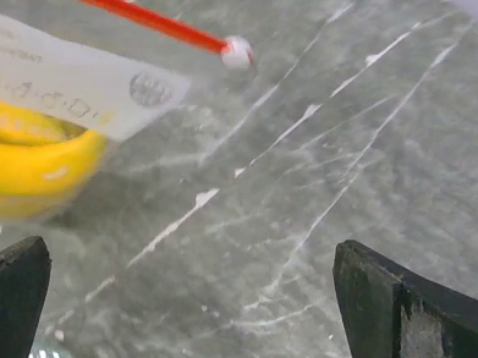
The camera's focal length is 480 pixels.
(1) how far forward must the claw go to be level with the bag seen at 43,71
Give it in centimeters.
Solution: around 12.6 centimeters
(2) Which way should the end effector shift to line up with the bag seen at 43,71, left or right?
Solution: left
